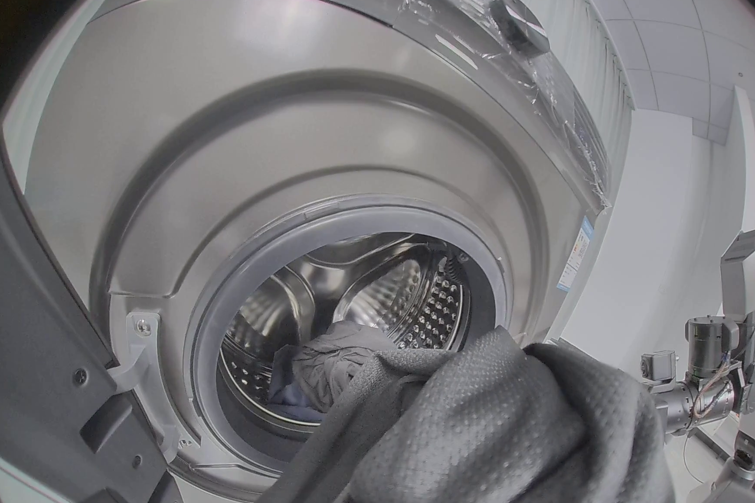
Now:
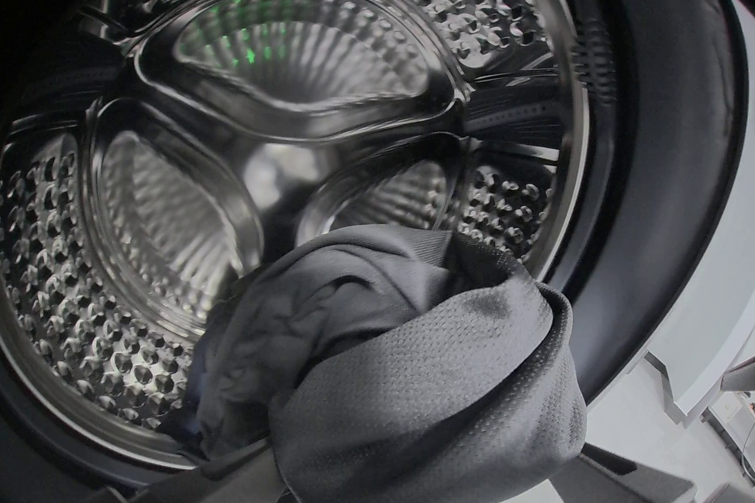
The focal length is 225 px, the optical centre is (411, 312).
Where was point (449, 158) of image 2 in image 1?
[423, 257]
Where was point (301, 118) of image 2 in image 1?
[339, 249]
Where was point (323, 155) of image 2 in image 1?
[349, 271]
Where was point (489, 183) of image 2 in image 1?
[445, 274]
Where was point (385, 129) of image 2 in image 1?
[383, 250]
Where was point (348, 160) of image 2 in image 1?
[364, 270]
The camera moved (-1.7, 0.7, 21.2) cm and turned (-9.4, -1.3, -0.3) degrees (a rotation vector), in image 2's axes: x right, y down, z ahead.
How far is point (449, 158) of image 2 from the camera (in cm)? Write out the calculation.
Match in image 1: (423, 257)
Lens distortion: too large to triangulate
Depth ≈ 27.6 cm
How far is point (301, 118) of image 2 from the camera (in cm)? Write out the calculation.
Match in image 1: (339, 249)
Lens distortion: too large to triangulate
Depth ≈ 15.9 cm
